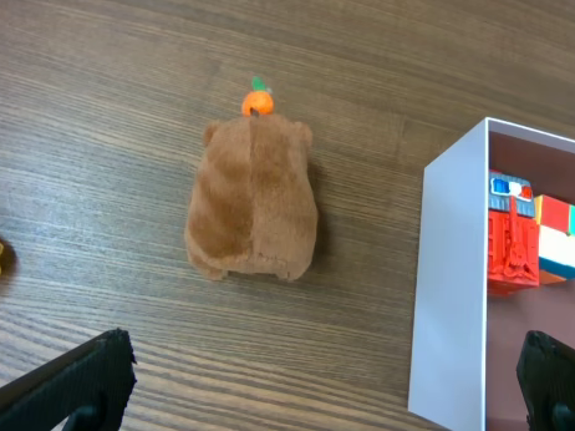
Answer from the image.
Input: From the camera's view, is it false that the brown plush toy near column 250, row 199 is to the left of the gripper?
Output: No.
Input: To help someone find the brown plush toy near column 250, row 199, should I tell them to look left of the red robot toy near column 508, row 247 in the image?
Output: Yes.
Input: Someone sees this photo directly on a screen. Which half, left or right, should they look at to find the red robot toy near column 508, row 247?
Output: Right.
